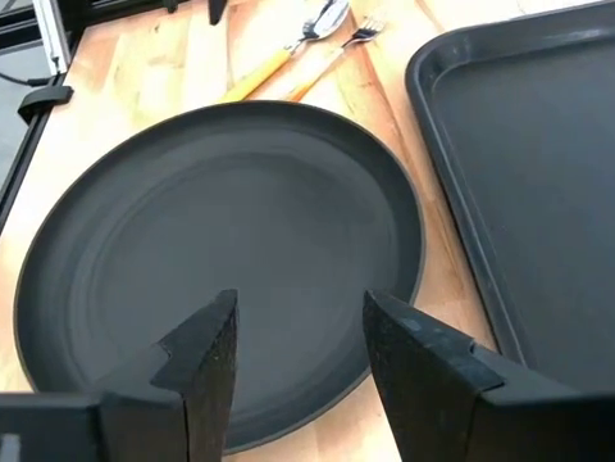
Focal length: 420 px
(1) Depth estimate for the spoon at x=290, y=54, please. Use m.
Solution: Approx. 0.413 m
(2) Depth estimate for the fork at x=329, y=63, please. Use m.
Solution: Approx. 0.400 m
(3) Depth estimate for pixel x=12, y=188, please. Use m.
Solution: Approx. 0.356 m
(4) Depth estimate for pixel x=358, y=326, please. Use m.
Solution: Approx. 0.232 m
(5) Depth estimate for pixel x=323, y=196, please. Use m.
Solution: Approx. 0.292 m
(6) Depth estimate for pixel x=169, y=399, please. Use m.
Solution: Approx. 0.056 m
